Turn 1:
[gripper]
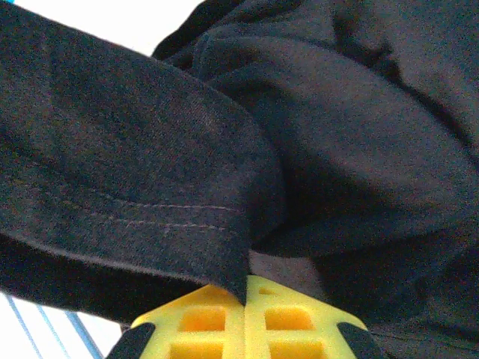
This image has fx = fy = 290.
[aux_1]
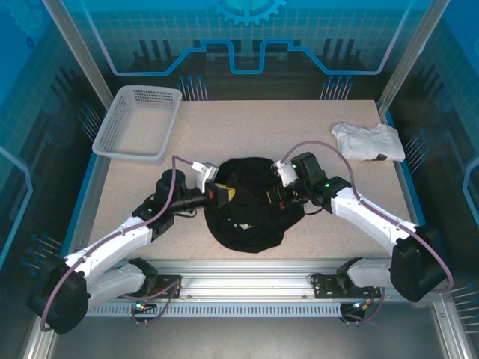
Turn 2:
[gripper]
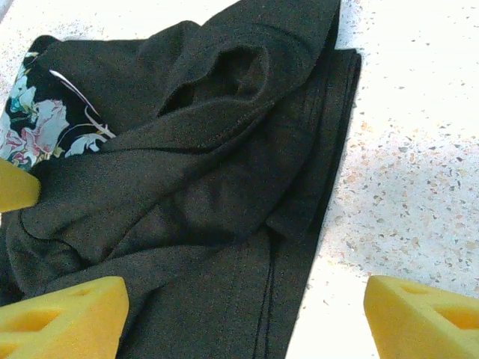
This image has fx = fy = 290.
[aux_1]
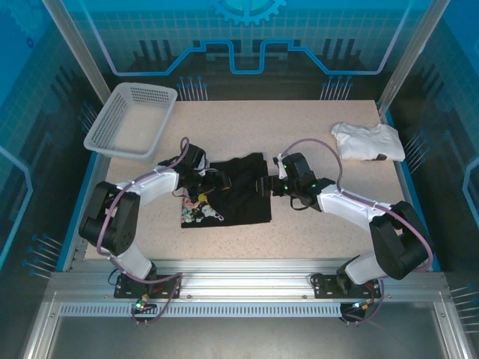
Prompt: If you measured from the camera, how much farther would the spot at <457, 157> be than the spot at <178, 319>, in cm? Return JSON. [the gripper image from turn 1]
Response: {"value_cm": 4.0}

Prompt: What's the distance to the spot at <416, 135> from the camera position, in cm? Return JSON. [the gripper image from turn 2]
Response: {"value_cm": 16.4}

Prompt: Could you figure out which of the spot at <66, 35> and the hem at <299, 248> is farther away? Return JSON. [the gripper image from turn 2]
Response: {"value": "spot at <66, 35>"}

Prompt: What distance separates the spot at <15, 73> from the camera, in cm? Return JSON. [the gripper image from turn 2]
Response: {"value_cm": 32.5}

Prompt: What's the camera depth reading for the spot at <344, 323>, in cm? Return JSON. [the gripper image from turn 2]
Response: {"value_cm": 15.4}

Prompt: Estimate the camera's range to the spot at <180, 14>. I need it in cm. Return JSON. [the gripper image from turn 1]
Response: {"value_cm": 30.2}

